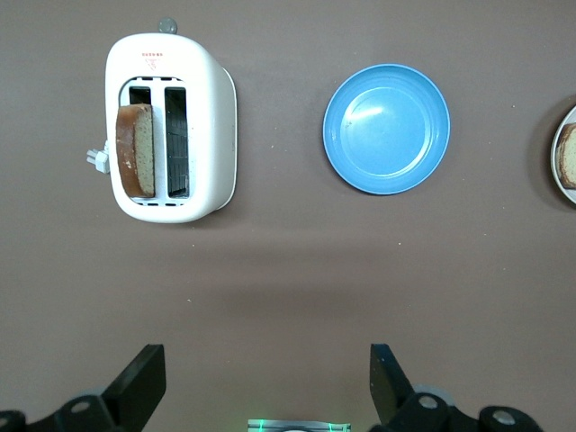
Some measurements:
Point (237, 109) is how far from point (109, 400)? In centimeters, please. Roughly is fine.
51 cm

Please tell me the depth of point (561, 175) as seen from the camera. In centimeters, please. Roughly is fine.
55 cm

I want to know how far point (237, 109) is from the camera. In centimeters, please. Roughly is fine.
56 cm

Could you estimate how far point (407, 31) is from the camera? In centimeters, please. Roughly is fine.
54 cm

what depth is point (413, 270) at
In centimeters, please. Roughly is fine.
60 cm

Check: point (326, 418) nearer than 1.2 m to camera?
yes

